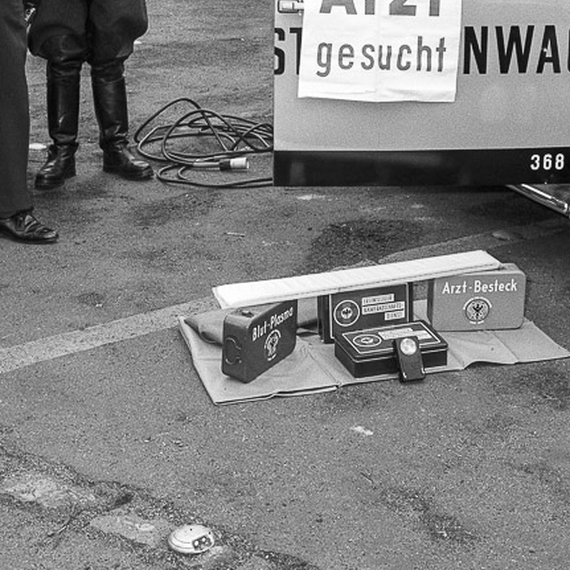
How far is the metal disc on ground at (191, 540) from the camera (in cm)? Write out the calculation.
Endpoints: (167, 542), (215, 539)
True size ~ 11.7 cm
Size in the image = sqrt((215 - 167)**2 + (542 - 539)**2) = 48 px
Focal length ~ 1330 px
Distance = focal length * true size / size in the image = 1330 * 11.7 / 48 = 324.2 cm
